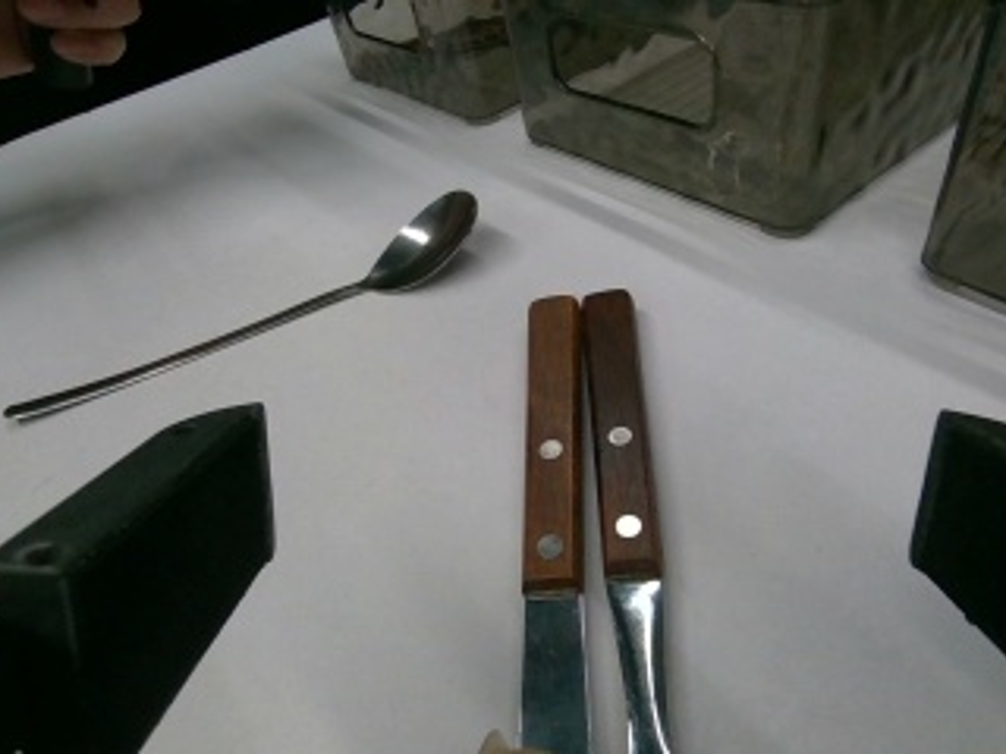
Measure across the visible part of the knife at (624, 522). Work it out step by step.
Real size ~ 1.2 cm
Endpoints: (603, 525), (656, 519)
Size in the image = sqrt((656 - 603)**2 + (525 - 519)**2) = 53 px
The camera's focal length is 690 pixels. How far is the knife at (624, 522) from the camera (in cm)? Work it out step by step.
Distance from the camera = focal length * real size / size in the image = 690 * 1.2 / 53 = 15.6 cm
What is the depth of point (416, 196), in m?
0.304
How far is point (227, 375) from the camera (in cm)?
23.8
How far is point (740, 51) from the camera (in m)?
0.204
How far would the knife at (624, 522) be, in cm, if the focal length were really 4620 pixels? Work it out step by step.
Distance from the camera = focal length * real size / size in the image = 4620 * 1.2 / 53 = 104.6 cm
